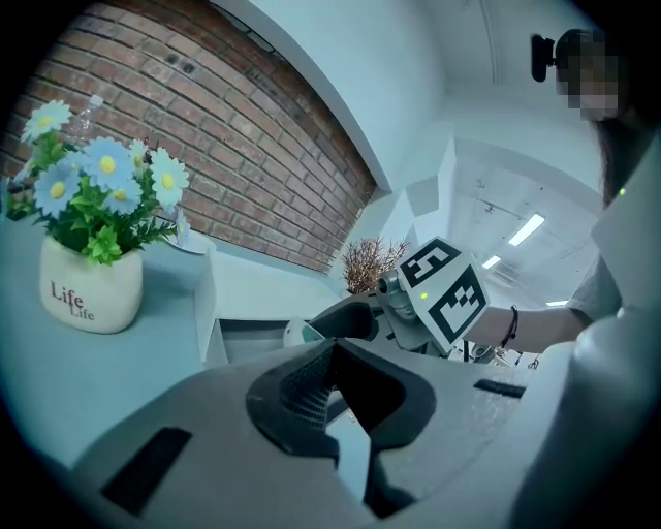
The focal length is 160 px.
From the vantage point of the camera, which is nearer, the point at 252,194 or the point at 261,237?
the point at 252,194

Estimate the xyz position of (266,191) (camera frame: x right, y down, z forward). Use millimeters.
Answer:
(-247, -275, 545)

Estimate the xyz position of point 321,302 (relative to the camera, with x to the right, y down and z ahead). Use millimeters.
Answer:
(-18, 72, 282)

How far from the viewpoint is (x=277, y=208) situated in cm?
60.5

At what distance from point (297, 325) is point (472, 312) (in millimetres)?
170

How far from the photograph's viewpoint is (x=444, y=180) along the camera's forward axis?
0.898 metres

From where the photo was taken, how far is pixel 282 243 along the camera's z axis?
698mm

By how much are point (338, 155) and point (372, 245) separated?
0.555 m

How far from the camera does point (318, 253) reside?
35.05 inches

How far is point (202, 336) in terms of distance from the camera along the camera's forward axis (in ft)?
0.416

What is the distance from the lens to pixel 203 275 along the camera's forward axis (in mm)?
176

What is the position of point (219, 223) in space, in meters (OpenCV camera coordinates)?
(-0.394, -0.140, 0.474)

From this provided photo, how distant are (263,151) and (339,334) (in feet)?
2.018

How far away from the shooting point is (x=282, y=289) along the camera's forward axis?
24.2cm

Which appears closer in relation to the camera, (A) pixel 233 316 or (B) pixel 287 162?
(A) pixel 233 316

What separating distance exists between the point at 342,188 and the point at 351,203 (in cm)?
12.4

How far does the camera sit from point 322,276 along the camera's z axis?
0.909m

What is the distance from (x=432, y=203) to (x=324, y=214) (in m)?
0.827

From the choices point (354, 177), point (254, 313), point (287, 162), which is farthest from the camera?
point (354, 177)

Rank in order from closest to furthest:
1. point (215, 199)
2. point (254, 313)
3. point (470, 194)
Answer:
point (254, 313), point (215, 199), point (470, 194)

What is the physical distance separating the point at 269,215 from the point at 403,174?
85.5 centimetres

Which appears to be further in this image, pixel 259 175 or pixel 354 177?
pixel 354 177

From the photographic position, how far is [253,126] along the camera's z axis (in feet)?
1.295
